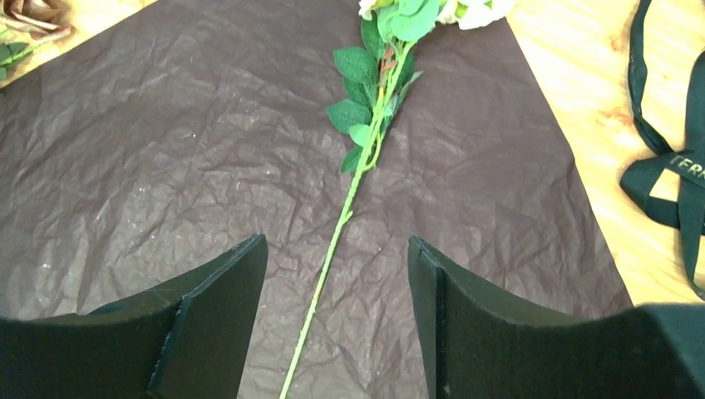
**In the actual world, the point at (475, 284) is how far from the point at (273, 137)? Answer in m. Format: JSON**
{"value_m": 0.277}

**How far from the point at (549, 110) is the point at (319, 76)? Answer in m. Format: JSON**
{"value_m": 0.215}

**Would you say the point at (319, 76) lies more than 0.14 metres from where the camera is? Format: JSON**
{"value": true}

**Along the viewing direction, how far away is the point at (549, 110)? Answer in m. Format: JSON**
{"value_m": 0.327}

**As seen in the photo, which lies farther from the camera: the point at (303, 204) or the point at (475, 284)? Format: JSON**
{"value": "point at (303, 204)"}

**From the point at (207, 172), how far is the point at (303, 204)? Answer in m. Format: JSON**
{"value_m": 0.096}

